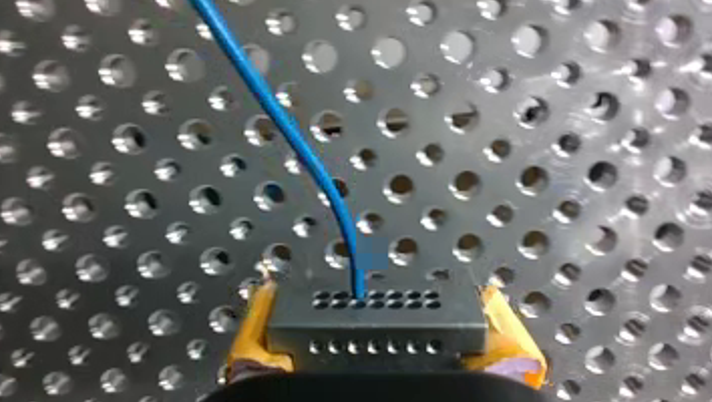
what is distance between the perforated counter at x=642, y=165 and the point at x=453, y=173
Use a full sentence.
In the real scene, the perforated counter at x=642, y=165 and the point at x=453, y=173 are separated by 2.2 inches, point to point.
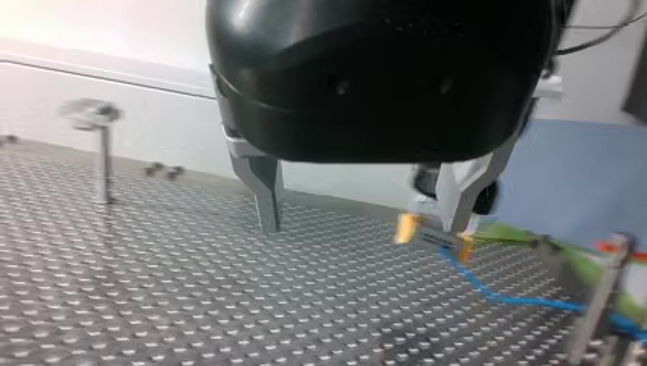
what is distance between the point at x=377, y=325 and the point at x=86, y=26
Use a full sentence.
In the real scene, the point at x=377, y=325 and the point at x=86, y=26 are separated by 50.5 inches, point to point.
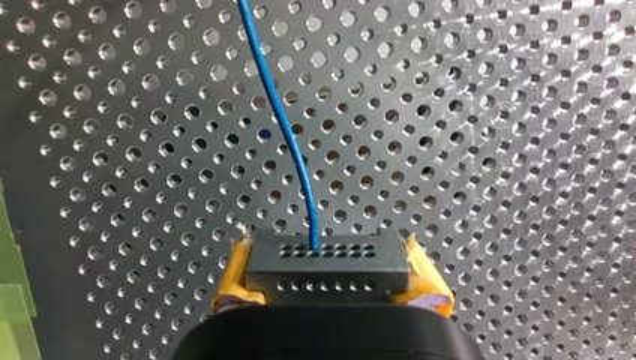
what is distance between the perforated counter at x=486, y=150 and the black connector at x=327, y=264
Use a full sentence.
In the real scene, the perforated counter at x=486, y=150 and the black connector at x=327, y=264 are separated by 8.1 inches, point to point.
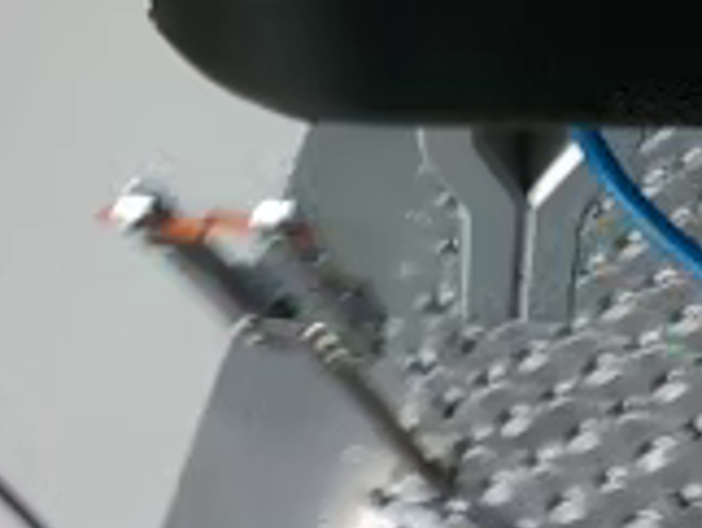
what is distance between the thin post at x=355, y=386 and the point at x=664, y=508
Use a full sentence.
In the real scene, the thin post at x=355, y=386 and the point at x=664, y=508 are separated by 3.9 inches, point to point.
